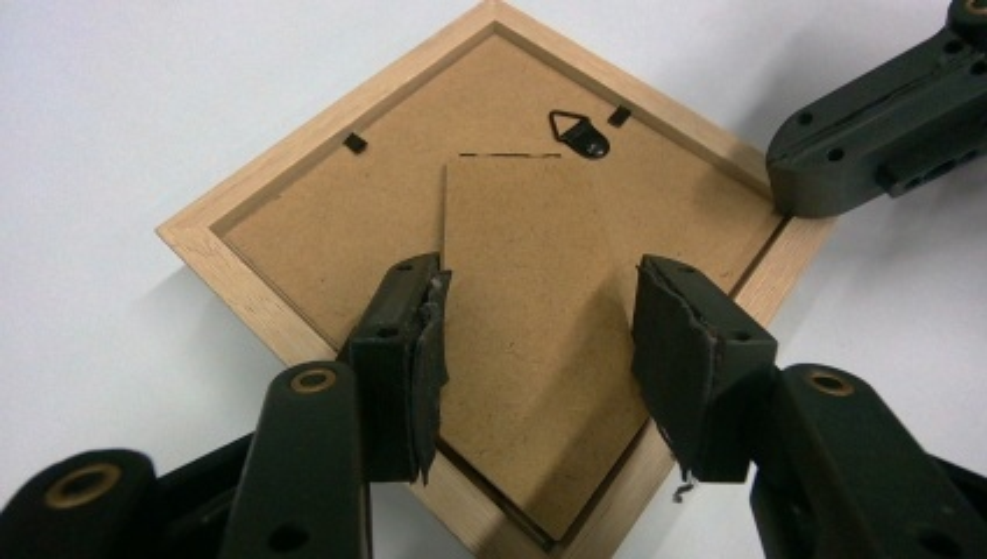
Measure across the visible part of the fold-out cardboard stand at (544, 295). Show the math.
True size ~ 8.5 cm
Edge pixels: (541, 529), (547, 161)
Apparent size = sqrt((547 - 541)**2 + (529 - 161)**2) = 368 px
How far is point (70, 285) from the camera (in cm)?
14.4
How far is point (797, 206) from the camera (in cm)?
11.8
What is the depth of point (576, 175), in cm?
12.9
